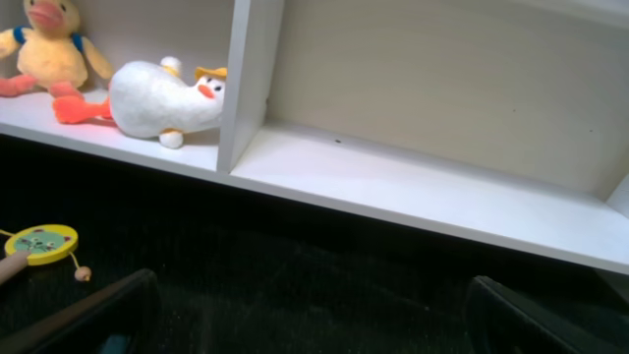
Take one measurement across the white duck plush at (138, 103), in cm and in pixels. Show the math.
Actual size ≈ 7.4 cm
Edge pixels: (132, 136), (147, 63)
Size in pixels = sqrt((147 - 132)^2 + (136 - 63)^2) = 75 px
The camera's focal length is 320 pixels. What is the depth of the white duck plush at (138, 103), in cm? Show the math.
Depth = focal length * actual size / size in pixels = 320 * 7.4 / 75 = 31.6 cm
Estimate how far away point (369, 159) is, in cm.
42.2
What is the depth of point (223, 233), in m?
0.367
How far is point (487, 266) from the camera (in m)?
0.418
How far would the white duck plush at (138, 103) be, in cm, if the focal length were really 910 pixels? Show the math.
Depth = focal length * actual size / size in pixels = 910 * 7.4 / 75 = 89.8 cm
